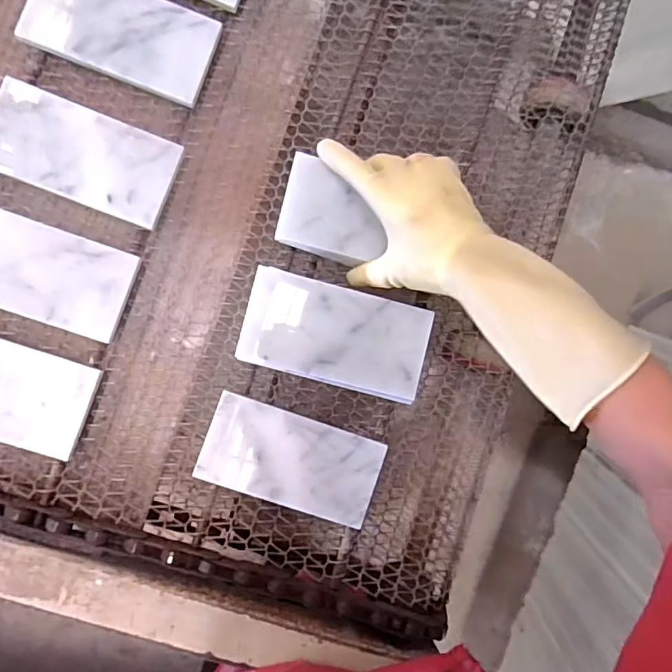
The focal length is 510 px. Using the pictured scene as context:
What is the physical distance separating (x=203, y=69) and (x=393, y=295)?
268 mm

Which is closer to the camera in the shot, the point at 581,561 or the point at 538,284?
the point at 538,284

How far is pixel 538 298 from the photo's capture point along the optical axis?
1.213ft

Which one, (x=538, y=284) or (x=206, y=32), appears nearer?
(x=538, y=284)

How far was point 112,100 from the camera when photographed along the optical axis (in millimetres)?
465

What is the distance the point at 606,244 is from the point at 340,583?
1.492m

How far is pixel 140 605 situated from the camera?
430 millimetres

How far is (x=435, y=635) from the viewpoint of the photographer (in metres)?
0.478

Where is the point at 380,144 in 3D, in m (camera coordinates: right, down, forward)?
(0.043, -0.186, 0.493)

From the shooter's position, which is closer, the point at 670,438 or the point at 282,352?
the point at 670,438

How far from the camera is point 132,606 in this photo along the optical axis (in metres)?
0.429

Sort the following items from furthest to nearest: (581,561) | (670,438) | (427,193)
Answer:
(581,561) > (427,193) > (670,438)

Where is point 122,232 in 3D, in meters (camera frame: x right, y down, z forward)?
(-0.192, -0.094, 0.457)

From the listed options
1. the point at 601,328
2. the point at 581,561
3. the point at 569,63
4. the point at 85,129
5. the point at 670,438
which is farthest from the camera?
the point at 581,561

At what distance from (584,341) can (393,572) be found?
0.283 metres

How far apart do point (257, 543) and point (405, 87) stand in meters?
0.455

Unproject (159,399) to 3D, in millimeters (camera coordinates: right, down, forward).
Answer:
(-160, 57, 460)

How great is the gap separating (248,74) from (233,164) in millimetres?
89

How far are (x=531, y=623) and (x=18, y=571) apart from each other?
3.486ft

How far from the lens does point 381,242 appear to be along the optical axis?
0.434 meters

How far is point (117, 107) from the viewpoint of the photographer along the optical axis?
46.5cm

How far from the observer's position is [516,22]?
511 mm

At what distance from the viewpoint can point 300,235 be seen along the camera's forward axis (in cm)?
42.9
